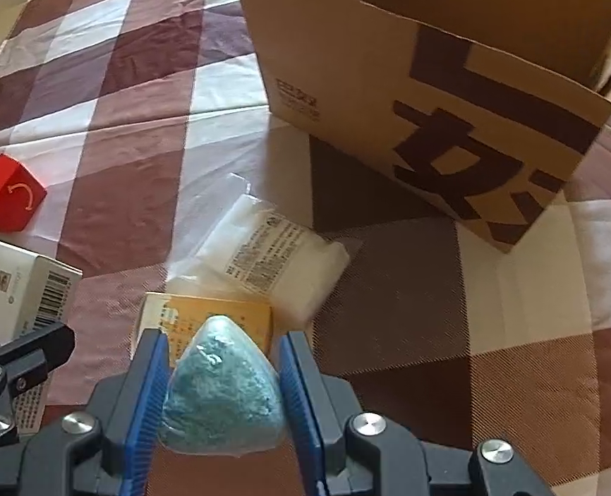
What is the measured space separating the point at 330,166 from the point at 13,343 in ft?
0.839

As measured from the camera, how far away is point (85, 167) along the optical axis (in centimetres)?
34.9

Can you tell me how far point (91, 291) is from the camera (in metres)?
0.302

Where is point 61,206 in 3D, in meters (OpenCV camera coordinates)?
(-0.212, -0.036, 0.335)

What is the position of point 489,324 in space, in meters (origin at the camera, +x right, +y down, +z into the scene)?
(0.126, 0.051, 0.273)

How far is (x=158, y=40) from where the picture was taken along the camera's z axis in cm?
41.0

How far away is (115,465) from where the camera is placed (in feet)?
0.226

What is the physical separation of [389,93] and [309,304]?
0.425ft

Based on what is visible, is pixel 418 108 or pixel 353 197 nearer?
pixel 418 108

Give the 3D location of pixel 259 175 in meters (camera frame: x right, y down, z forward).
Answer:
(-0.035, -0.056, 0.331)

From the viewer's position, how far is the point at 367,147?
0.299m

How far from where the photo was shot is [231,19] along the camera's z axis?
0.412m

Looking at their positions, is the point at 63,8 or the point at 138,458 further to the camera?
the point at 63,8

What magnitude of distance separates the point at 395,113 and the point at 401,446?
0.656 feet

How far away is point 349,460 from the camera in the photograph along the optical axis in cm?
7.9

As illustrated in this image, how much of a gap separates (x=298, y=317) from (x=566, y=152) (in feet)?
0.575

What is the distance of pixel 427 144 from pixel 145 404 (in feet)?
0.693

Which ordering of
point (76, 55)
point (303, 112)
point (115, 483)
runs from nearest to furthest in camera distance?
point (115, 483) < point (303, 112) < point (76, 55)

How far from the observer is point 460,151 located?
0.748 feet

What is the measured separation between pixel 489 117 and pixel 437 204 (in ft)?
0.375

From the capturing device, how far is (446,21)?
311mm

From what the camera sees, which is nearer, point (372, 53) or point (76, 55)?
point (372, 53)

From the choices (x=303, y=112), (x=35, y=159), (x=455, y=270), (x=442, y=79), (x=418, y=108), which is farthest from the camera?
(x=35, y=159)
